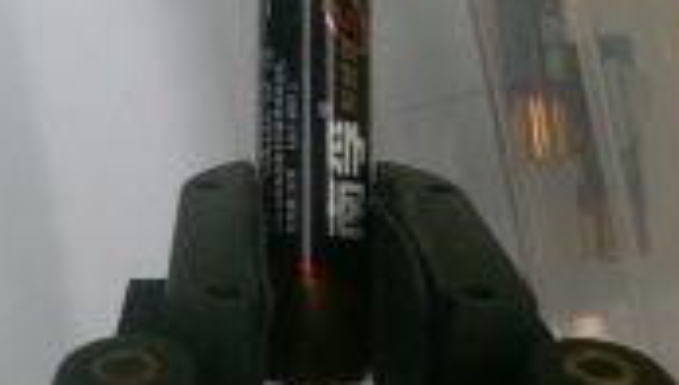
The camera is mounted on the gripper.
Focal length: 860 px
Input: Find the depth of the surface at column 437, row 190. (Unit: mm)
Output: 107 mm
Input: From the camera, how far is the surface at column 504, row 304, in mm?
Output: 79 mm
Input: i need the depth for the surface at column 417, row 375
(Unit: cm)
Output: 8.2 cm
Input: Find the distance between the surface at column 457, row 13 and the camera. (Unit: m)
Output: 0.227 m
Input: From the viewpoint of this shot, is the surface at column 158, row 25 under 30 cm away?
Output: Yep
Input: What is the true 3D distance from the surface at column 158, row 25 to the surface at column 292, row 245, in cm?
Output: 12.6 cm
